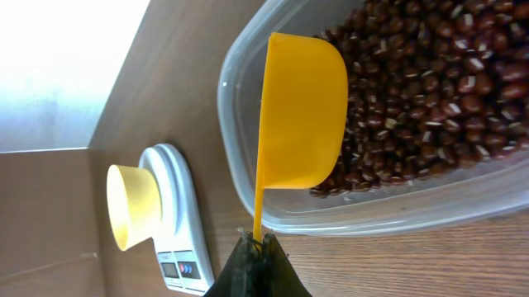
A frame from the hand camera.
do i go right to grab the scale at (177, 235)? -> No.
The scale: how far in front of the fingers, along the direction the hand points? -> 213 millimeters.
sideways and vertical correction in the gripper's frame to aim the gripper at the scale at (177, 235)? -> Left by 119 millimeters, then down by 193 millimeters.
